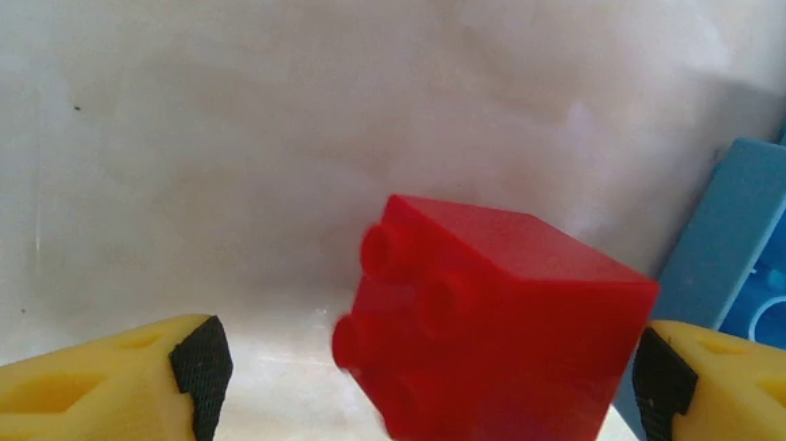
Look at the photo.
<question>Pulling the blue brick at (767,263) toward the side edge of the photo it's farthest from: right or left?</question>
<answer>Left.</answer>
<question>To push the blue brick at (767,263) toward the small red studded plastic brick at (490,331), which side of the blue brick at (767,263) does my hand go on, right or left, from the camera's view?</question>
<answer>Right.</answer>
